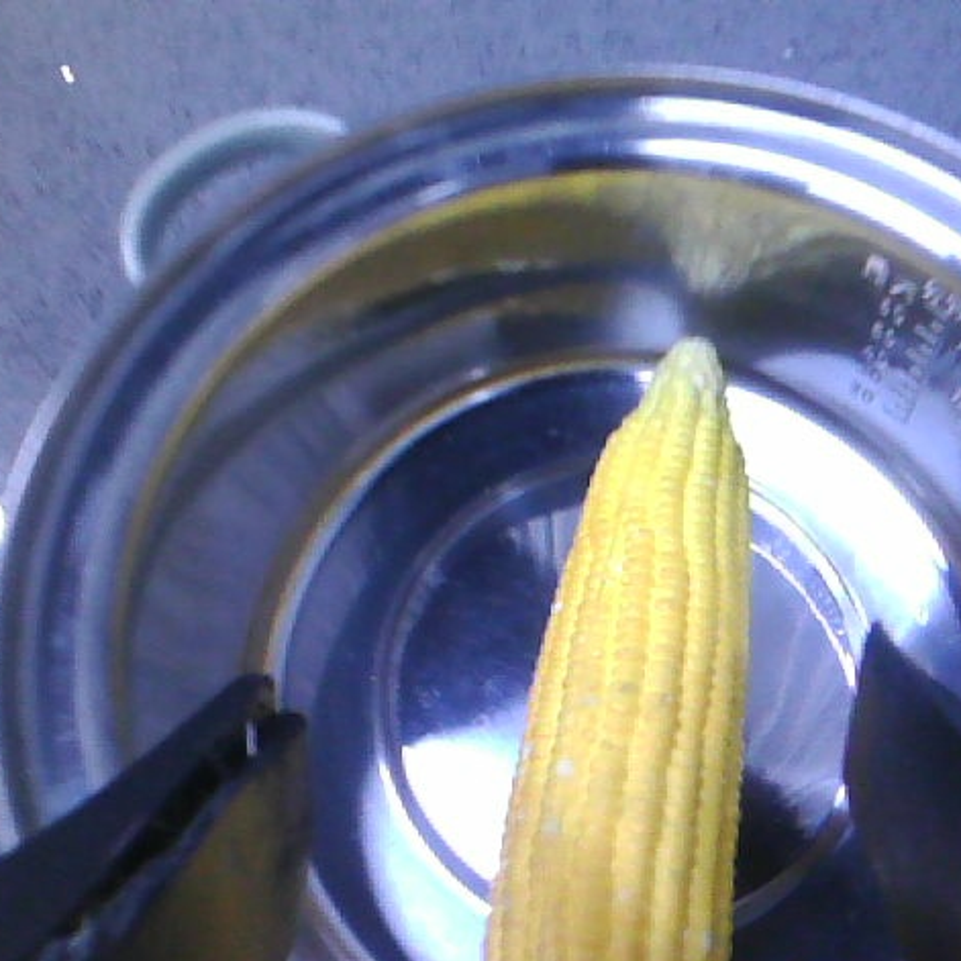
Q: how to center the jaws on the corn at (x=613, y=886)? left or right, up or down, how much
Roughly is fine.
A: Move the gripper 9 mm right and 72 mm down.
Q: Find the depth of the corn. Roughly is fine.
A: 193 mm, roughly.
